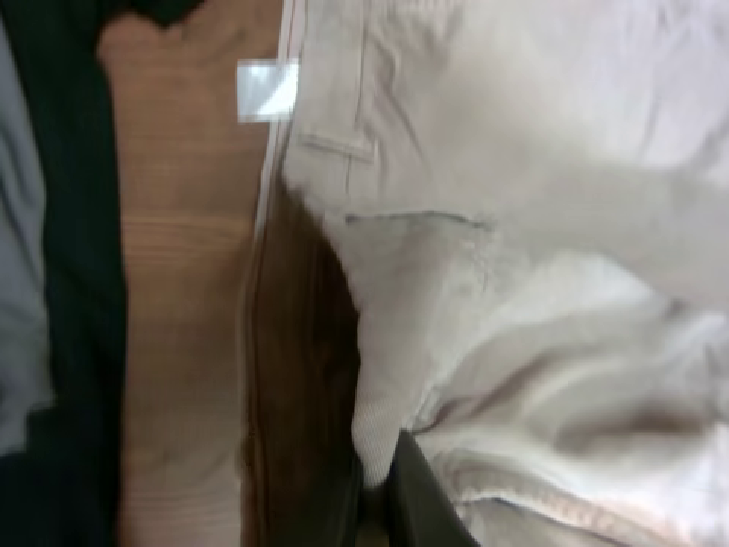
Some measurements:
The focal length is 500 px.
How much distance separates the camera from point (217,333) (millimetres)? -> 338
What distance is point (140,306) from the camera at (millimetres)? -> 332
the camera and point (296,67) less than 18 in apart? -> yes
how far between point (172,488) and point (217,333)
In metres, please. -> 0.11
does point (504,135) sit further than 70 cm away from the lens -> no
